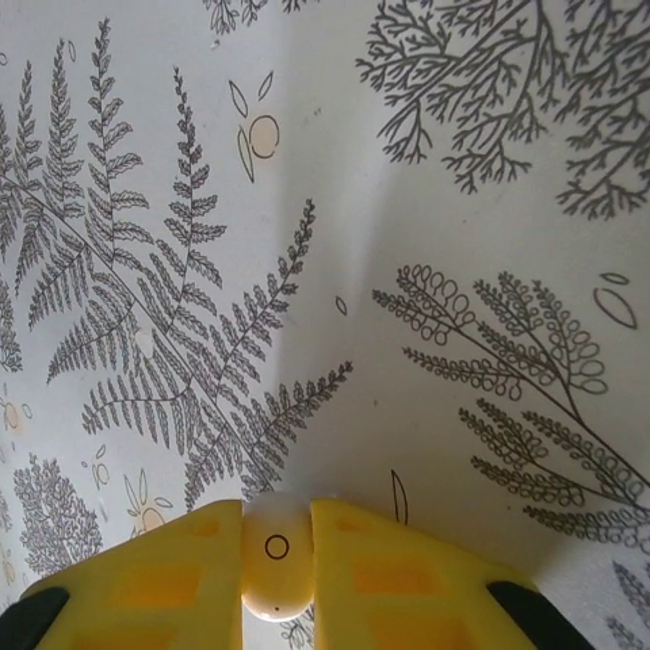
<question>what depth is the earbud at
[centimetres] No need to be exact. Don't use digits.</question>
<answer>nine centimetres</answer>
